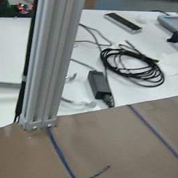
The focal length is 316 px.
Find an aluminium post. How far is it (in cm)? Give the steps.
Pixel: (52, 31)
Endpoints: (34, 30), (74, 39)
Size in pixels = sqrt((74 - 34)**2 + (39 - 30)**2) = 41 px
True size ~ 6.6 cm
Distance = focal length * true size / size in pixels = 316 * 6.6 / 41 = 50.9 cm
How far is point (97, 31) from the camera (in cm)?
124.2
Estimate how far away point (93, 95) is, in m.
0.888
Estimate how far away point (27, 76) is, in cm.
54.3
